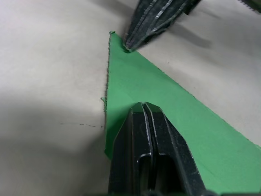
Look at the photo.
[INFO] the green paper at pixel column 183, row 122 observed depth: 10.3 centimetres
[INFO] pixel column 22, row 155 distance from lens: 7.5 centimetres
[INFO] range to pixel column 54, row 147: 8.1 centimetres
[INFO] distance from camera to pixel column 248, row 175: 9.5 centimetres
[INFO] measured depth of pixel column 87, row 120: 9.1 centimetres
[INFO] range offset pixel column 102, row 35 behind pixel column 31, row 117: 3.7 centimetres
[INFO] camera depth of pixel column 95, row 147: 8.5 centimetres
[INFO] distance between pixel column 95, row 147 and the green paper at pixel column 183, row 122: 5.7 centimetres
